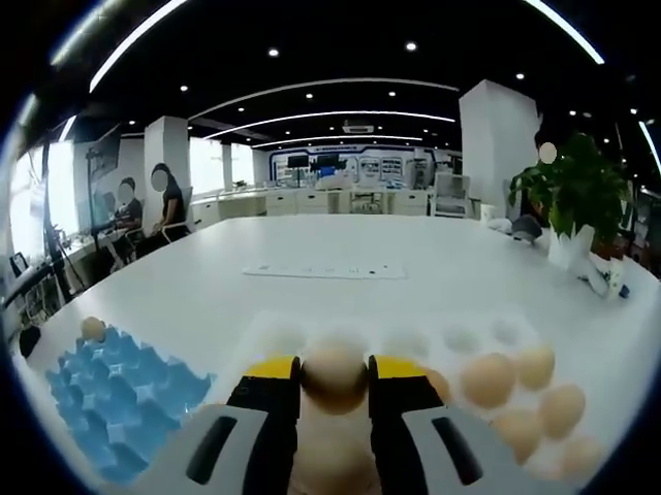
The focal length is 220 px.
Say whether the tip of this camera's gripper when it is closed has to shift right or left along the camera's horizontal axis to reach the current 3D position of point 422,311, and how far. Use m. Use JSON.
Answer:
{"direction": "right", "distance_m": 0.105}

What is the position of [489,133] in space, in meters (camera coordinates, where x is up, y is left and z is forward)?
(1.762, -2.225, 2.171)

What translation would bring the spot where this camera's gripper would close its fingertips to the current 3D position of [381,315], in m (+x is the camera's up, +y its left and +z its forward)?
(-0.019, -0.048, 0.136)

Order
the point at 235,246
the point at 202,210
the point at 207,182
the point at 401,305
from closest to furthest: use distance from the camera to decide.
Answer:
the point at 401,305 < the point at 235,246 < the point at 202,210 < the point at 207,182

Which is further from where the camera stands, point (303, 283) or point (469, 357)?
point (303, 283)

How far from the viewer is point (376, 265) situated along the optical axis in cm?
40.9

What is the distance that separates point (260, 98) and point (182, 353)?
196.87 inches

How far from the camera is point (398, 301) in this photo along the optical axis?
290mm

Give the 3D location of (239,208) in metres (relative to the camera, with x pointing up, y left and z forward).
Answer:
(0.759, 1.526, 3.223)

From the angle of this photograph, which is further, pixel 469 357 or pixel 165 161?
pixel 165 161

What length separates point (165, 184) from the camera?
1.602 metres

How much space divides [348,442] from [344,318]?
17.6 cm

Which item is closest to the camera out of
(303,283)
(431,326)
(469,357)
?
(469,357)

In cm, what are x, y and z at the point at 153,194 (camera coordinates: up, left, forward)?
(119.6, 350.1, 302.6)

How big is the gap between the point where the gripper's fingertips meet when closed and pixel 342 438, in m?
0.060

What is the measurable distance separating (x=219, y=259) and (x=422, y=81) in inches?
164.96

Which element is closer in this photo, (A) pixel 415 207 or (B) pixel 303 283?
(B) pixel 303 283

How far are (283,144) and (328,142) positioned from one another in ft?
4.199

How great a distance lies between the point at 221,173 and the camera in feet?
17.332

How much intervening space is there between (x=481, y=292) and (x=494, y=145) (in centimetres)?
316.0

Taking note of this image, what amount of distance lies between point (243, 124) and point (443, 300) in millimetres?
6180

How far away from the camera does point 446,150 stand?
16.993ft

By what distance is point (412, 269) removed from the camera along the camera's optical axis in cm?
38.5

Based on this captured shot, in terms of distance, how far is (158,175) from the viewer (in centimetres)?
152.8

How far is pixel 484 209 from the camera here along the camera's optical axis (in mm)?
741

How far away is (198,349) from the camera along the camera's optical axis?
7.78 inches

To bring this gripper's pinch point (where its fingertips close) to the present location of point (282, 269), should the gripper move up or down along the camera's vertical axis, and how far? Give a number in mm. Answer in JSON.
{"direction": "up", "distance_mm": 29}
